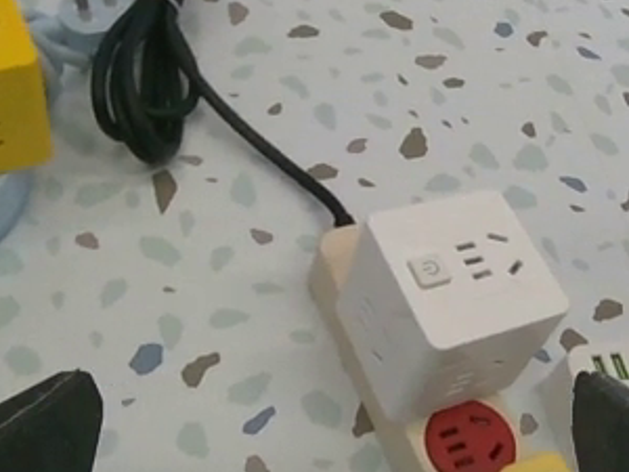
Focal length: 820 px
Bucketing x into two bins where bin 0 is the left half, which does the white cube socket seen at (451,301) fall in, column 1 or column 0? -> column 1
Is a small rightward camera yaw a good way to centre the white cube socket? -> yes
